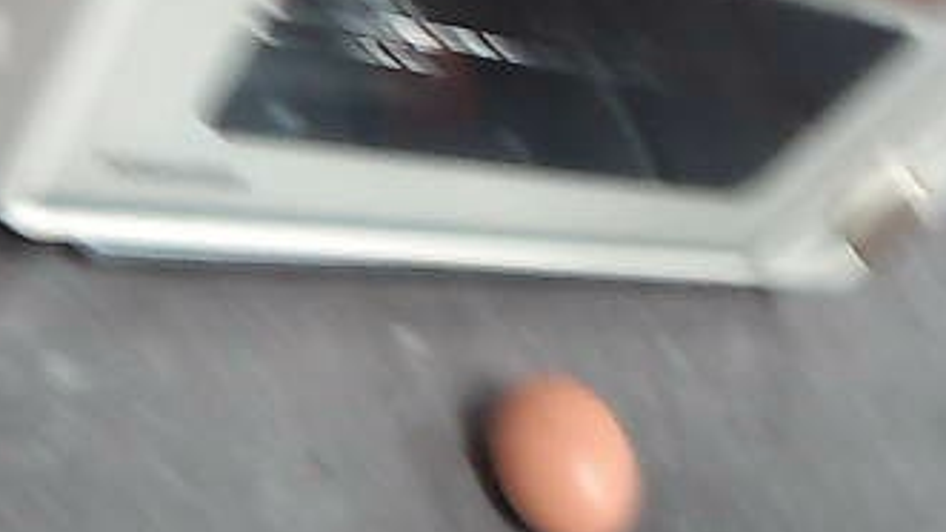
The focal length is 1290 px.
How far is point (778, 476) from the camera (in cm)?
52.1
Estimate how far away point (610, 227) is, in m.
0.47
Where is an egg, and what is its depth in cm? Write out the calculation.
Location: (561, 464)
Opposite edges: (504, 496), (627, 435)
Span in pixels = √((627 − 504)² + (496 − 435)²) = 137 px
Real span ≈ 4.5 cm
Depth = focal length × real span ÷ span in pixels = 1290 × 4.5 ÷ 137 = 42.4 cm
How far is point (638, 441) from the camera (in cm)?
48.7
